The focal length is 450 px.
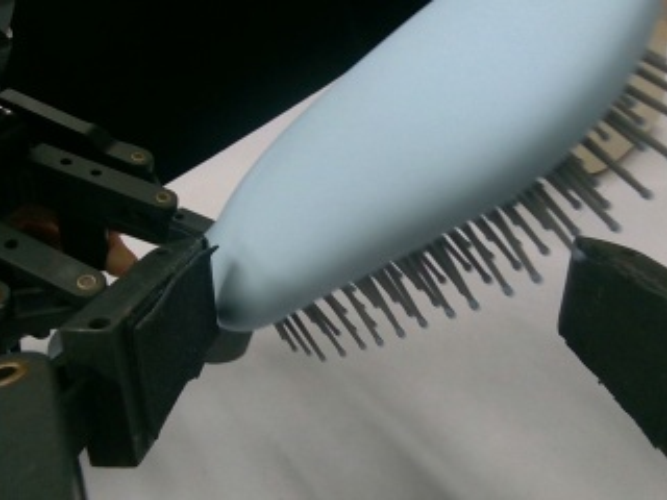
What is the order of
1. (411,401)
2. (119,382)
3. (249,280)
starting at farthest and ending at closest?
1. (411,401)
2. (249,280)
3. (119,382)

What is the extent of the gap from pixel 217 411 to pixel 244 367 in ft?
0.082

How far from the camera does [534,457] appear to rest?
0.479 feet

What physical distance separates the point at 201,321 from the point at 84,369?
0.086ft

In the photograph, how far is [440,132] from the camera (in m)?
0.076

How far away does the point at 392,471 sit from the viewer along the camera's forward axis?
0.529 ft

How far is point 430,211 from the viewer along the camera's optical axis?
8.0 cm

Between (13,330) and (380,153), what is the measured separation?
11.3cm

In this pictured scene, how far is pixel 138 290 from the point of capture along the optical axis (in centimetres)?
7.4

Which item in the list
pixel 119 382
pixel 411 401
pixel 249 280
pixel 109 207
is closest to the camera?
pixel 119 382

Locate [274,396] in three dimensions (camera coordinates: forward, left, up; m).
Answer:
(0.210, 0.027, -0.068)

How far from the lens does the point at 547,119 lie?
0.228 ft

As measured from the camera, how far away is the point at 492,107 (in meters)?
0.072

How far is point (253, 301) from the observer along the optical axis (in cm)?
9.1

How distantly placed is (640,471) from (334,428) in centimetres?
10.6

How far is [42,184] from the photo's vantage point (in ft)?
0.515

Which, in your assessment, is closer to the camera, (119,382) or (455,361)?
(119,382)

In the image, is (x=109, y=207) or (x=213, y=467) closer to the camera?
(x=109, y=207)

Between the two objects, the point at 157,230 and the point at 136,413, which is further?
the point at 157,230

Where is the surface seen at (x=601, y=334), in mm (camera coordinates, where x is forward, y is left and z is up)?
(86, -53, -17)

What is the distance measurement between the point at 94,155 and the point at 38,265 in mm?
57

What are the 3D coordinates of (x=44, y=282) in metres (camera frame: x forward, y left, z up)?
(0.122, 0.076, -0.009)
